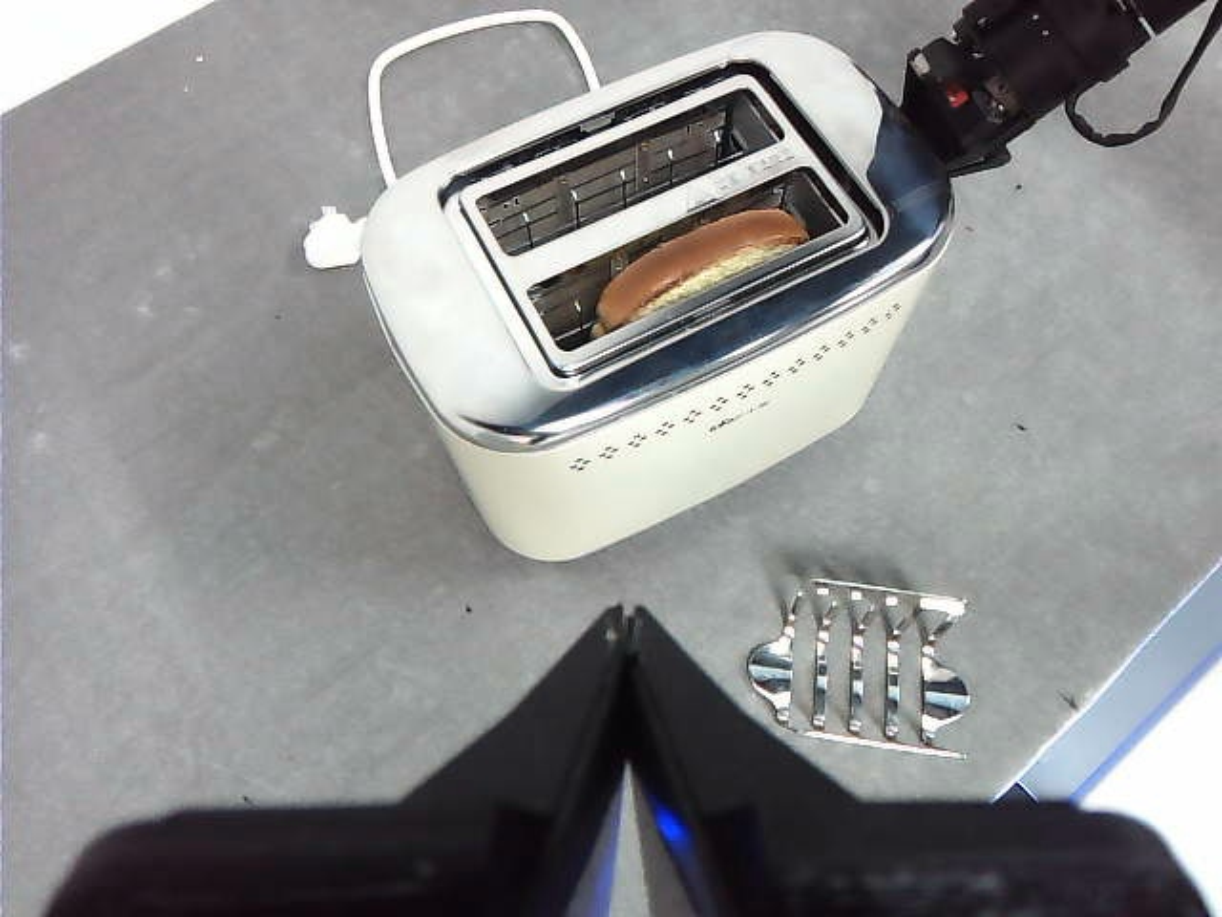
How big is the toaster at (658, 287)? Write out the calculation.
Actual size ≈ 25.0 cm
Edges: (420, 400), (934, 157)
Size in the image = √((934 - 420)² + (400 - 157)²) = 569 px
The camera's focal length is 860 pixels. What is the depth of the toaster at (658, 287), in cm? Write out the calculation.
Depth = focal length · actual size / size in the image = 860 · 25.0 / 569 = 37.8 cm
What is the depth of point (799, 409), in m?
0.443
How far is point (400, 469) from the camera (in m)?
0.531
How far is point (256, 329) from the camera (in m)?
0.572
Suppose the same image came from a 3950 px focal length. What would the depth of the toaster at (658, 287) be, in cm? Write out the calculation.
Depth = focal length · actual size / size in the image = 3950 · 25.0 / 569 = 173.6 cm
